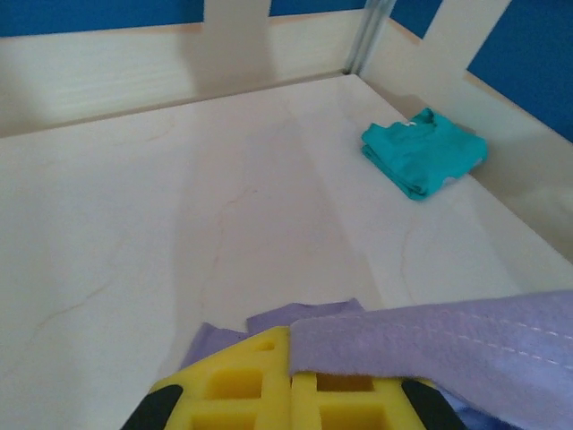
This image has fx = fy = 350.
Prompt: How far apart, point to point, are the spot at (513, 19) and the spot at (556, 262) in inches? Answer in JSON.
Response: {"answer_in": 16.0}

Prompt: So how far away from us is the spot at (513, 19) in this picture in inches? Answer in JSON.
Response: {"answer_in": 22.5}

Prompt: What's the camera depth reading for the spot at (502, 217) in inches? Answer in JSON.
Response: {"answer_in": 24.2}

Prompt: Which is at less depth: the spot at (540, 58) or the spot at (136, 331)? Answer in JSON.
Response: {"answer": "spot at (136, 331)"}

Prompt: What distance is the spot at (121, 235) from the camera at in inches? Answer in JSON.
Response: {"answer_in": 17.0}

Prompt: What is the direct line distance between the spot at (531, 201) and the spot at (540, 58) in inches? Answer in JSON.
Response: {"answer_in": 9.6}

